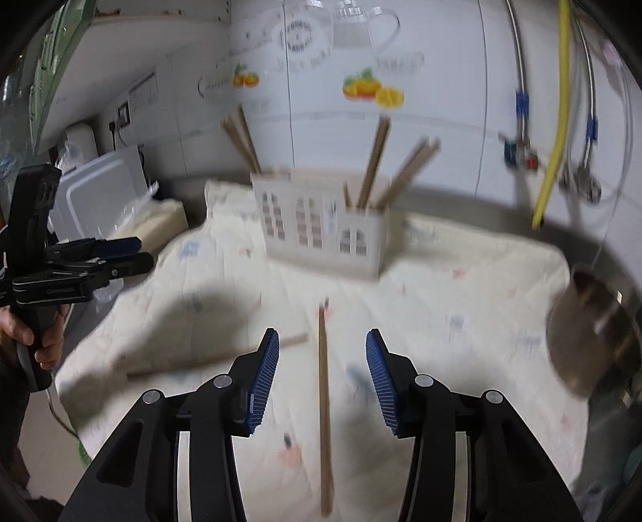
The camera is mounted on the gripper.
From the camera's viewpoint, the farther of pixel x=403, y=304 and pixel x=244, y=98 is pixel x=244, y=98.
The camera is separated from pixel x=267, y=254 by 40.6 centimeters.
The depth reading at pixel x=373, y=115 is 33.0 centimeters.
